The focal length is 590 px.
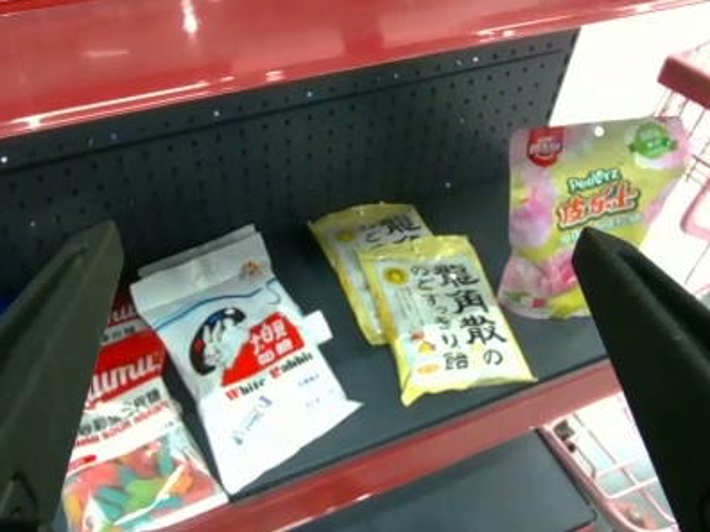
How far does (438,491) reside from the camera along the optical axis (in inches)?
34.87

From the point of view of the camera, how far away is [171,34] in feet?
0.62

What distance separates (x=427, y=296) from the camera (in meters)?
0.61

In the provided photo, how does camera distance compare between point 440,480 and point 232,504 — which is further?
point 440,480

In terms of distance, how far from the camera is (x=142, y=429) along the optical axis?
47.5cm

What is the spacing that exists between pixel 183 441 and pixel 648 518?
0.77 metres

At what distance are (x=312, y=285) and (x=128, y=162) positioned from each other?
0.744 ft

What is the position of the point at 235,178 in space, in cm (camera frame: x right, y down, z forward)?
(-12.6, -9.2, 61.4)

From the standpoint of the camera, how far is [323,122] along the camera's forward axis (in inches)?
24.45

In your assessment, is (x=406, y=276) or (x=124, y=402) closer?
(x=124, y=402)

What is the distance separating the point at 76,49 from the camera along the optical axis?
179mm

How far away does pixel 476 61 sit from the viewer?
658mm

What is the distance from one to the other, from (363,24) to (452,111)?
497mm

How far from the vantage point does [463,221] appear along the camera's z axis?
0.73 meters

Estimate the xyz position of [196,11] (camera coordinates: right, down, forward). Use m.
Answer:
(-0.052, -0.084, 0.190)

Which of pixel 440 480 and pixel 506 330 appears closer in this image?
pixel 506 330

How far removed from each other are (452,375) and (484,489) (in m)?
0.43
